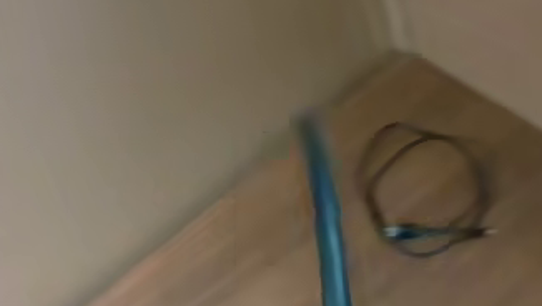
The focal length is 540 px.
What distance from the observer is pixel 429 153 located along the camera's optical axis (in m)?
0.62

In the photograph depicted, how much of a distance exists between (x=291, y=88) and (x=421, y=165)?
190 mm

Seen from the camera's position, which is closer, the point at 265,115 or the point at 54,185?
the point at 54,185

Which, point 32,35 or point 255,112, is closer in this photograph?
point 32,35

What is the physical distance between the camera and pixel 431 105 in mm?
658

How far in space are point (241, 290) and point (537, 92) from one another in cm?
38.6

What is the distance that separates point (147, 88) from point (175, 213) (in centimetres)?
18.3

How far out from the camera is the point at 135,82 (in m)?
0.58

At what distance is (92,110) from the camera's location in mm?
570

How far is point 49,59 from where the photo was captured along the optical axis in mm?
522

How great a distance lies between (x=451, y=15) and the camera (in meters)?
0.58

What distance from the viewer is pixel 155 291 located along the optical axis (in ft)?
2.17

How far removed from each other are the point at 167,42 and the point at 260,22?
0.11m

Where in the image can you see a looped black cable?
(426, 193)

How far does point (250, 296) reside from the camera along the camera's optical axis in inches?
23.75

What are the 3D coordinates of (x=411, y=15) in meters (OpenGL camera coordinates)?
(0.176, 0.172, -0.654)

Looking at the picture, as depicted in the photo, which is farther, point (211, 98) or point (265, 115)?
point (265, 115)

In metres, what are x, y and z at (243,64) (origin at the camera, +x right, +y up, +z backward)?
(-0.030, 0.103, -0.628)
